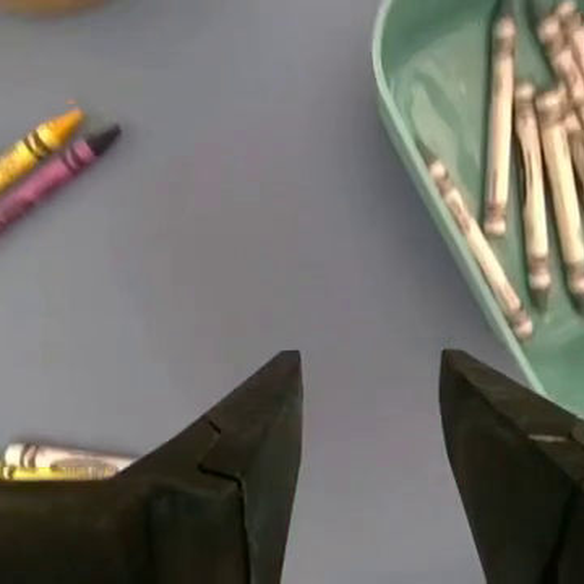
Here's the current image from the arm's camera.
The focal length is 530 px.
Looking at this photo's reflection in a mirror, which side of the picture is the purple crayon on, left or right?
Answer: right
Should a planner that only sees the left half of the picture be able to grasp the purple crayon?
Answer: yes
